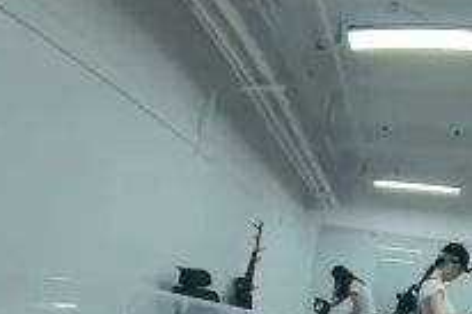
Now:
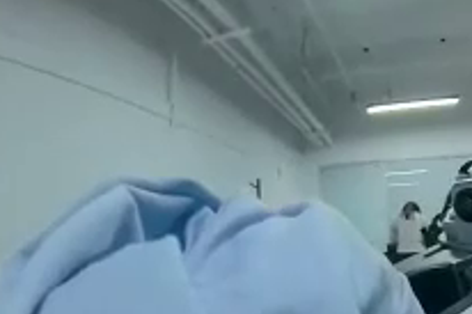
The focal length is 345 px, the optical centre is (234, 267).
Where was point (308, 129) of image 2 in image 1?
[316, 188]
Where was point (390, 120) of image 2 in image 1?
[392, 196]
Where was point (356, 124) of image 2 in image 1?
[360, 194]
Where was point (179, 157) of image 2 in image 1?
[199, 187]
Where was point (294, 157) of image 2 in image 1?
[298, 210]
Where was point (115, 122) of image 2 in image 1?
[148, 139]
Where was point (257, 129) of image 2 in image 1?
[270, 178]
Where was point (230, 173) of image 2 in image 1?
[238, 211]
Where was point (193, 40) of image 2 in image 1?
[233, 84]
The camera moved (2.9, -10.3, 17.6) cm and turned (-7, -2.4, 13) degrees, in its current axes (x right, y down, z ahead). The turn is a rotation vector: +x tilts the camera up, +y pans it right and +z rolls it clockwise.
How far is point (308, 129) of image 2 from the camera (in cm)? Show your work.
Match in image 1: (316, 188)
Lens distortion: too large to triangulate
Depth ≈ 467.6 cm
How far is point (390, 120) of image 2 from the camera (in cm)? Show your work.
Match in image 1: (392, 196)
Lens distortion: too large to triangulate
Depth ≈ 488.9 cm
